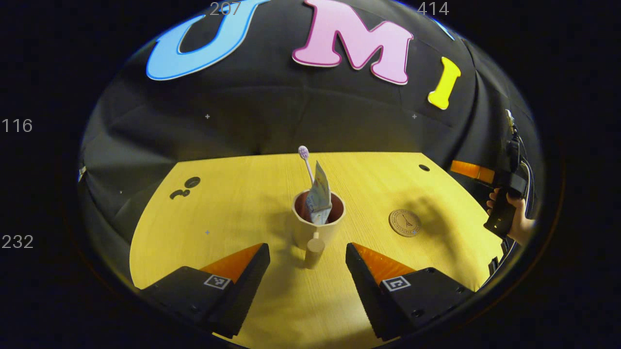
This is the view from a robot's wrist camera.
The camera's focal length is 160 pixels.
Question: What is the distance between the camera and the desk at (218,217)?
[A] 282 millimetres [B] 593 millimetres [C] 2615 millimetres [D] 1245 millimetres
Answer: A

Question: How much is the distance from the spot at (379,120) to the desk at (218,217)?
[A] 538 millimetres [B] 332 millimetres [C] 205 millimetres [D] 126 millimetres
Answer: A

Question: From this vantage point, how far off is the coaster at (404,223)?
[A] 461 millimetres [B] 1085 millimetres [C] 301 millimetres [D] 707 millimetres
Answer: C

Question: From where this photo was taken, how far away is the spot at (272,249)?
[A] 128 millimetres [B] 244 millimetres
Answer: B

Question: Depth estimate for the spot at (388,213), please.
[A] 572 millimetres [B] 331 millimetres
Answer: B

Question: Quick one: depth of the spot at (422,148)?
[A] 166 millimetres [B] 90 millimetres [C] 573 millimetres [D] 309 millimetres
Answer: C

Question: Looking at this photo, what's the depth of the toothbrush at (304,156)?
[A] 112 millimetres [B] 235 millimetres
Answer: B

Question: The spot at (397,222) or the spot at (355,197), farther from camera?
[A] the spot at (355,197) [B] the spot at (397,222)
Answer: A

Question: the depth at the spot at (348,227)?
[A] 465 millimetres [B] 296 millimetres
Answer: B

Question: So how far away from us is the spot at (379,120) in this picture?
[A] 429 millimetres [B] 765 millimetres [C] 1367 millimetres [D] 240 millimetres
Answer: A

